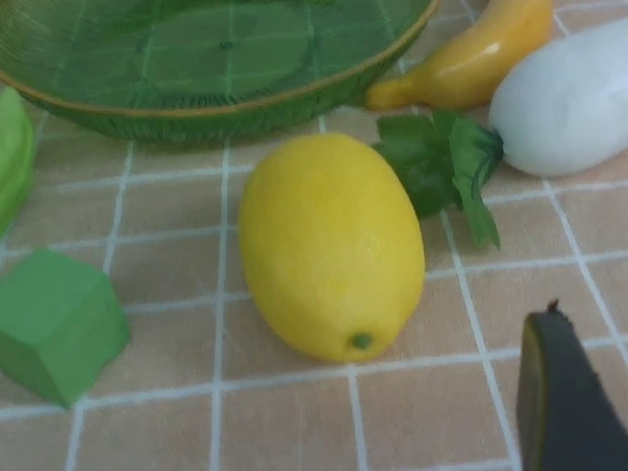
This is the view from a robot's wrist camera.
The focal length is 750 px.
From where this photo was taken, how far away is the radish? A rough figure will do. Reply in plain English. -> The distance from the camera to the radish is 32 centimetres.
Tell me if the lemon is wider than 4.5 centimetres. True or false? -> True.
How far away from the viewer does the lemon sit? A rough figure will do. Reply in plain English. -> Looking through the camera, the lemon is about 24 centimetres away.
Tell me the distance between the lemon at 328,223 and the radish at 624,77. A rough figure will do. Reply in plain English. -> Going straight from the lemon at 328,223 to the radish at 624,77 covers 15 centimetres.
